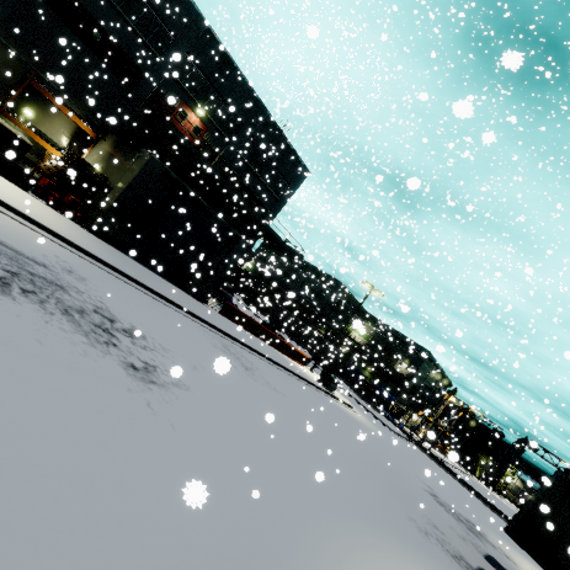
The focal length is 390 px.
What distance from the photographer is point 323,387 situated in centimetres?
3302

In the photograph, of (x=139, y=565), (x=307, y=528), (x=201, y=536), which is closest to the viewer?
(x=139, y=565)

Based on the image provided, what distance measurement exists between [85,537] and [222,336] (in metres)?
16.9

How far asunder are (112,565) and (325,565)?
455 cm

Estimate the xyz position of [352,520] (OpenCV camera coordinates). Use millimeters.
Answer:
(1622, 5764, 10364)

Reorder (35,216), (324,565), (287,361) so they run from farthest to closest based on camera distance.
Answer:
(287,361) → (35,216) → (324,565)

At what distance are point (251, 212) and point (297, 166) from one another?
326 inches

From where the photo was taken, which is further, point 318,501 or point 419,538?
point 419,538

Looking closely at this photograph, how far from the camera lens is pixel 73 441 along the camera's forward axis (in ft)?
16.5

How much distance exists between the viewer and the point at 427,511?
1889cm

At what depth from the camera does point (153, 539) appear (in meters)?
4.63

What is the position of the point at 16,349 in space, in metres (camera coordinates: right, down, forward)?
(-4.13, 0.97, 5.85)

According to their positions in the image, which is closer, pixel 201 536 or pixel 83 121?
pixel 201 536

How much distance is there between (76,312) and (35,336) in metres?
2.48

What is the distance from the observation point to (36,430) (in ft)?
15.4

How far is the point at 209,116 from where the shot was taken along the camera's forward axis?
93.1 ft

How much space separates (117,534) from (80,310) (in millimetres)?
6212

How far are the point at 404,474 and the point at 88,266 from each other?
20.7 m

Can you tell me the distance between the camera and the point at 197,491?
2.63 m

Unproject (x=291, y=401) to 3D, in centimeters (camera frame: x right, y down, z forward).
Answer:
(21, 530, 1862)

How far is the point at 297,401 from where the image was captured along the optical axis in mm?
19801

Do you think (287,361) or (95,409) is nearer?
(95,409)

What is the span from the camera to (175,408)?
8.35 meters
